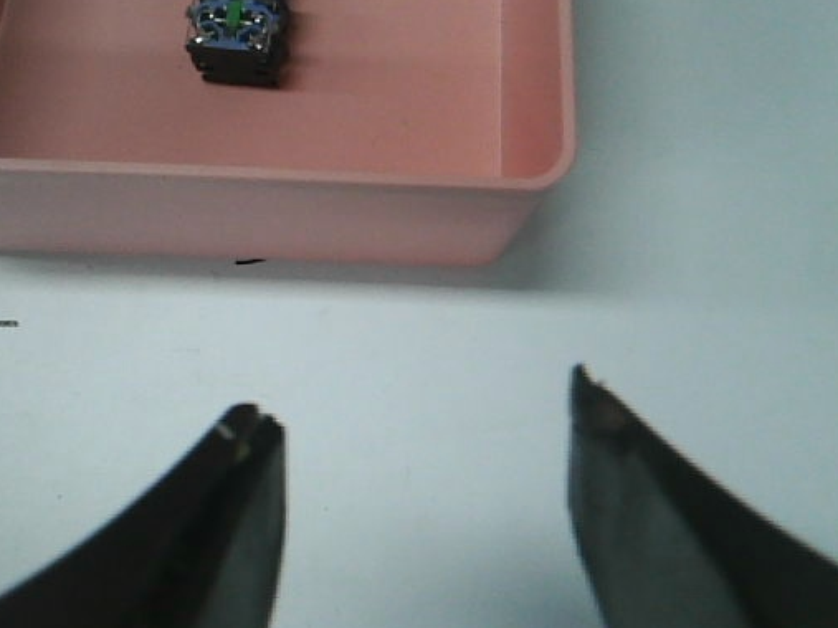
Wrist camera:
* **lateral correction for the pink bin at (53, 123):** left
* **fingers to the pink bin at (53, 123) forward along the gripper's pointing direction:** 23.7cm
